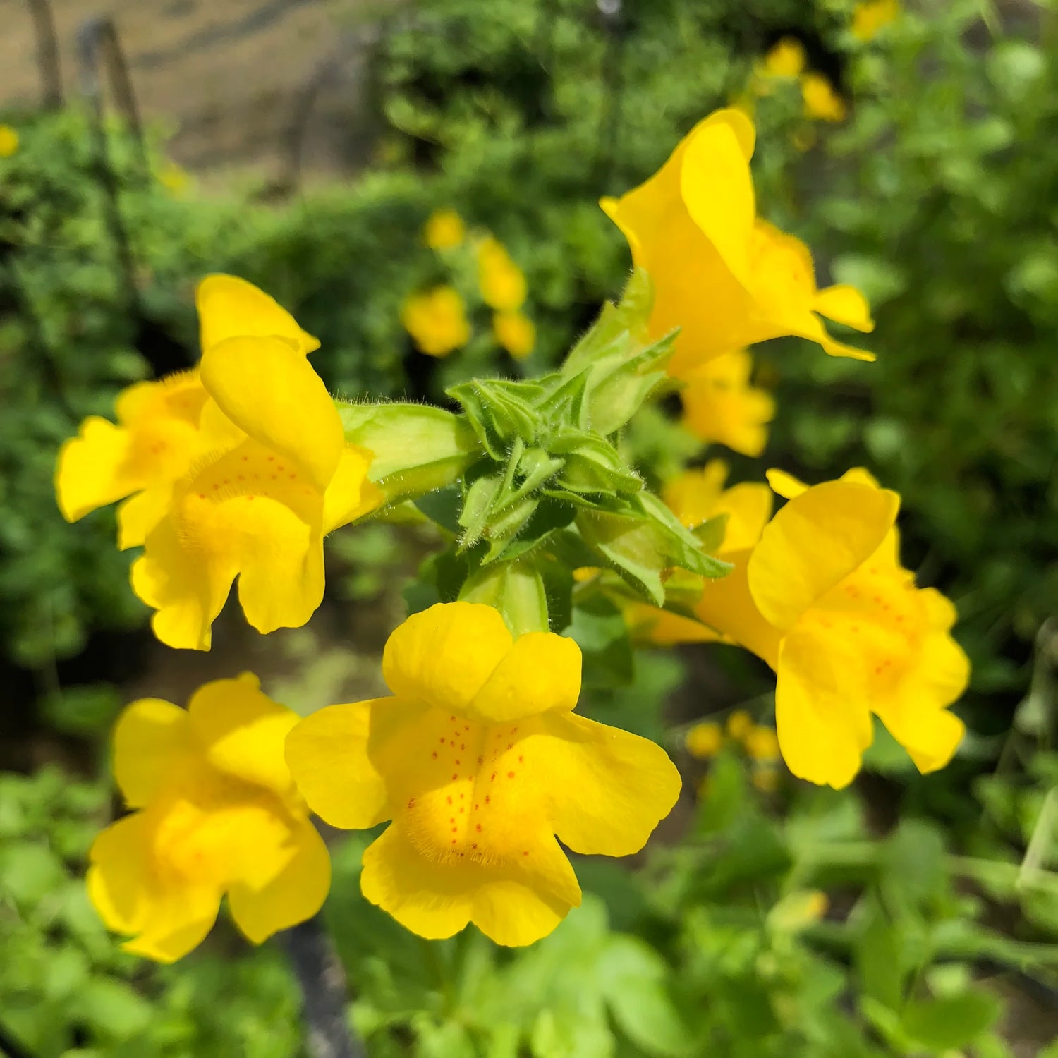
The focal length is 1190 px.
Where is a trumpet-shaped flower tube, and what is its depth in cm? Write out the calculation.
Position in the image: (480, 776)
Opposite edges: (309, 716), (645, 840)
Apparent size = √((645 - 309)² + (840 - 716)²) = 358 px
Physical size ≈ 3.2 cm
Depth = focal length · physical size / apparent size = 1190 · 3.2 / 358 = 10.6 cm
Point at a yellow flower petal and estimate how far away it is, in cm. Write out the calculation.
Position in the image: (820, 707)
Opposite edges: (812, 628), (831, 785)
Apparent size = √((831 - 812)² + (785 - 628)²) = 158 px
Physical size ≈ 1.5 cm
Depth = focal length · physical size / apparent size = 1190 · 1.5 / 158 = 11.3 cm
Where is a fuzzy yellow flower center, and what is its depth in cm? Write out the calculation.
Position in the image: (473, 791)
Opposite edges: (461, 859), (484, 724)
Apparent size = √((484 - 461)² + (859 - 724)²) = 137 px
Physical size ≈ 1.2 cm
Depth = focal length · physical size / apparent size = 1190 · 1.2 / 137 = 10.4 cm
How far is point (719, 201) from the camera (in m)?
0.12
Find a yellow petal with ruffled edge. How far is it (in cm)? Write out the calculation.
Position in the image: (721, 187)
Opposite edges: (713, 116), (743, 285)
Apparent size = √((743 - 713)² + (285 - 116)²) = 172 px
Physical size ≈ 1.7 cm
Depth = focal length · physical size / apparent size = 1190 · 1.7 / 172 = 11.8 cm
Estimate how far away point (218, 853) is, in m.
0.13
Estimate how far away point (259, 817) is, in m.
0.13
